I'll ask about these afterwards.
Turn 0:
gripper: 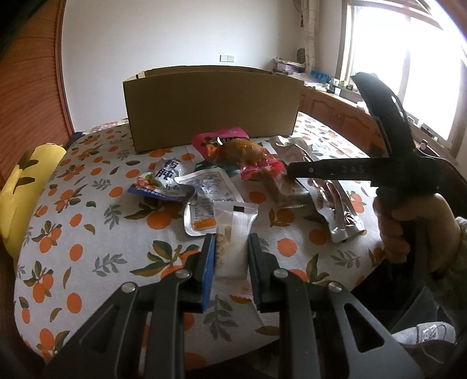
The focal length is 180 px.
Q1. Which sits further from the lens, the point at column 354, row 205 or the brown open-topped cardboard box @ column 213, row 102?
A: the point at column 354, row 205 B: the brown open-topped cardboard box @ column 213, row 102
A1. B

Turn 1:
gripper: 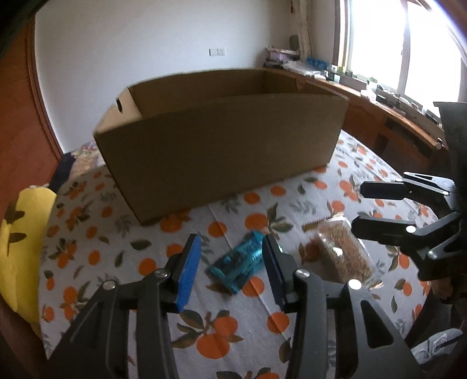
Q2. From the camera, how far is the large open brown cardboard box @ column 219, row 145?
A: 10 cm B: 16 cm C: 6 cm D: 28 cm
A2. B

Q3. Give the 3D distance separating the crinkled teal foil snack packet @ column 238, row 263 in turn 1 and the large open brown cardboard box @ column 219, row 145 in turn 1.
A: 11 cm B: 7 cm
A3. A

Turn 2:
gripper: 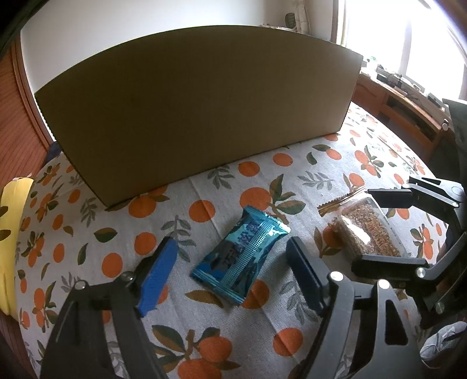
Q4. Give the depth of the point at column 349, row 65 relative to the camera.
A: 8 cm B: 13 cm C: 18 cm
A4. B

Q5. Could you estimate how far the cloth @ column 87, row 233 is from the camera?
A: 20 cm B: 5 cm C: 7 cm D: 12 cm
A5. D

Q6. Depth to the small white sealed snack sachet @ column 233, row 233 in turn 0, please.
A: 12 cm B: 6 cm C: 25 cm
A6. A

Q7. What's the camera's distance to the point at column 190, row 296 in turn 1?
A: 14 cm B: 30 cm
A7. A

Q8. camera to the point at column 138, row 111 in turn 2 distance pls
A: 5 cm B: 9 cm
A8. B

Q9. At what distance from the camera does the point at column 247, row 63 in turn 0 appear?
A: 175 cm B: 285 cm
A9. A

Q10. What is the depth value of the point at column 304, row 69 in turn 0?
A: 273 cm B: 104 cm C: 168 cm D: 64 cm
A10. C

